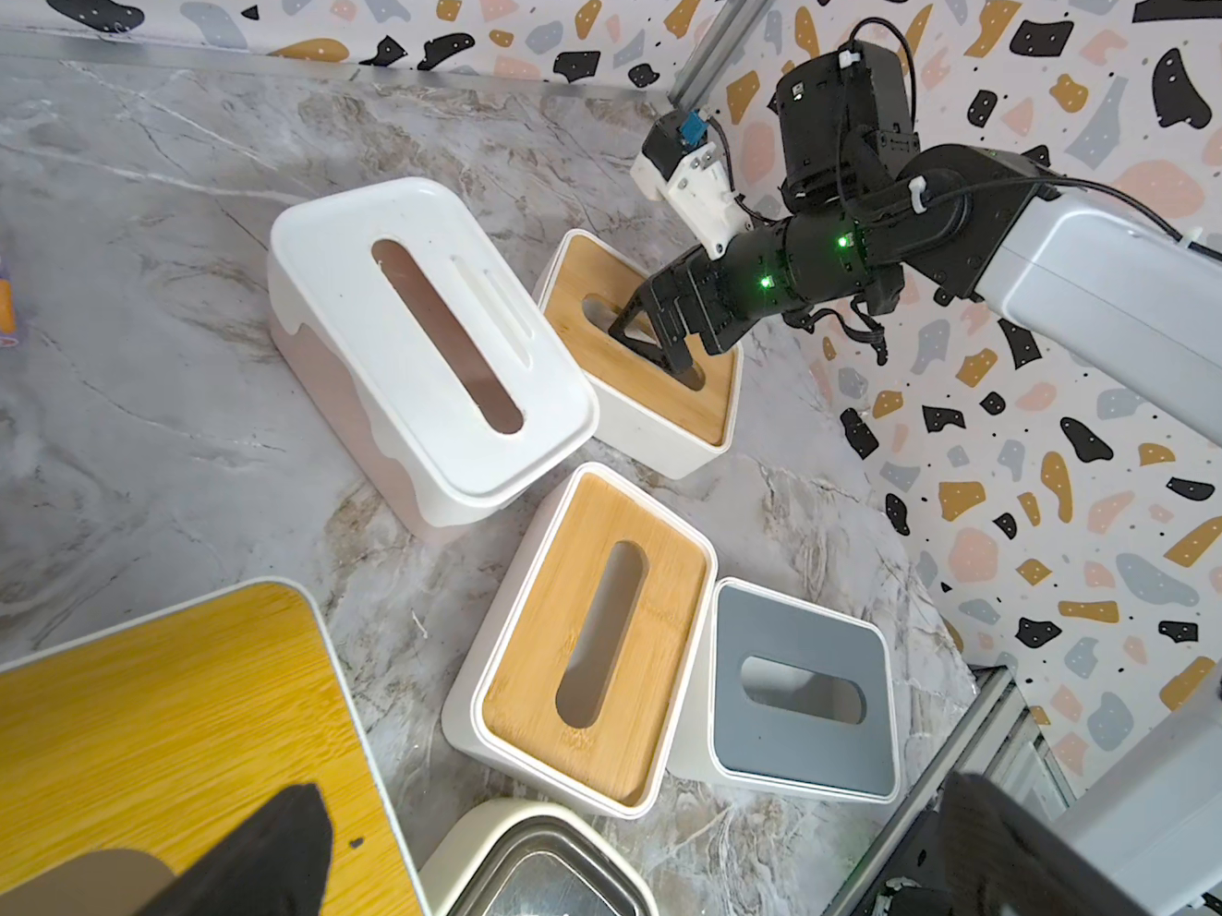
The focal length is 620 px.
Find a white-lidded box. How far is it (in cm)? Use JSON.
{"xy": [441, 377], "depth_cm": 35.3}
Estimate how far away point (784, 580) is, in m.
0.563
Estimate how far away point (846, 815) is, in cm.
50.6
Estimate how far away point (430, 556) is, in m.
0.399
